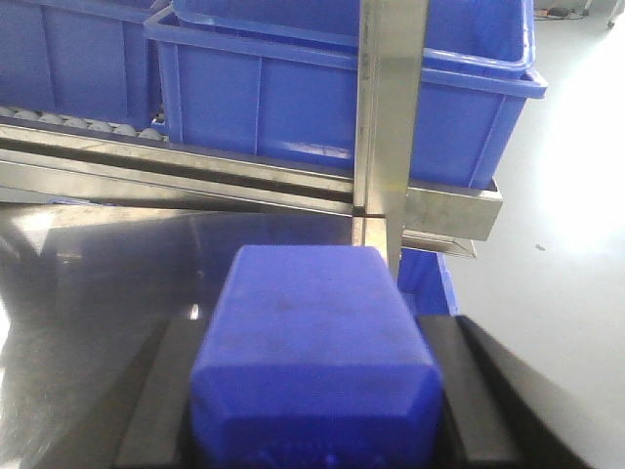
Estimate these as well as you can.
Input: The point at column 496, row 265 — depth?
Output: 166.4 cm from the camera.
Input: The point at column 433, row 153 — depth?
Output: 63.0 cm from the camera.
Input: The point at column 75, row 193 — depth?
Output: 62.8 cm from the camera.
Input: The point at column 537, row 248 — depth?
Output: 174.0 cm from the camera.
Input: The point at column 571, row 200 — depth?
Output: 199.7 cm from the camera.
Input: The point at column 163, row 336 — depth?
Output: 10.0 cm from the camera.
